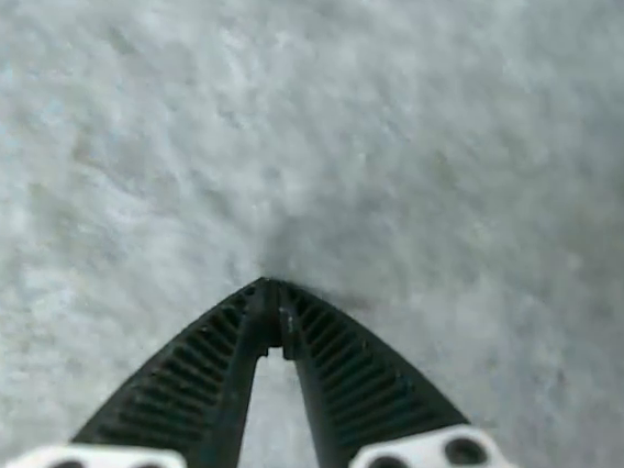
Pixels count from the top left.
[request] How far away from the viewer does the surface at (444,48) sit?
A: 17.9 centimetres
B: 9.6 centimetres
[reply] B
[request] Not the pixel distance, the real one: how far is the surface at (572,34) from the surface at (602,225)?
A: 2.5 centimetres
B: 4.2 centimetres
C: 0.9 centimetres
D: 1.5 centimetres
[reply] B
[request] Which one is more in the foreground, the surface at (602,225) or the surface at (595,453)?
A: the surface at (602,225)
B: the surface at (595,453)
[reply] A
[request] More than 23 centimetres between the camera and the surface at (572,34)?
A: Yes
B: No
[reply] B
